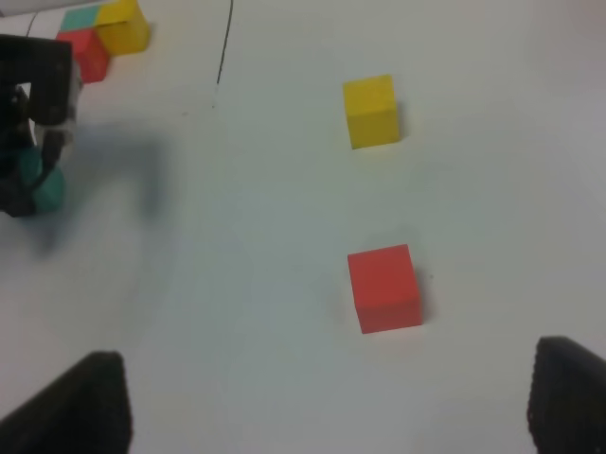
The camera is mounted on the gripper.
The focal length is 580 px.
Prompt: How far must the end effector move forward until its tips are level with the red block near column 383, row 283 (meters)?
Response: Around 0.224 meters

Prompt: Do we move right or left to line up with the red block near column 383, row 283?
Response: Right

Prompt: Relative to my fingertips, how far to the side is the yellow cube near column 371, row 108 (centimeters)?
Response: Right 6.1 centimeters

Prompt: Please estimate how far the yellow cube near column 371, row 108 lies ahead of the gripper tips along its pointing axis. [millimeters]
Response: Around 356 millimeters

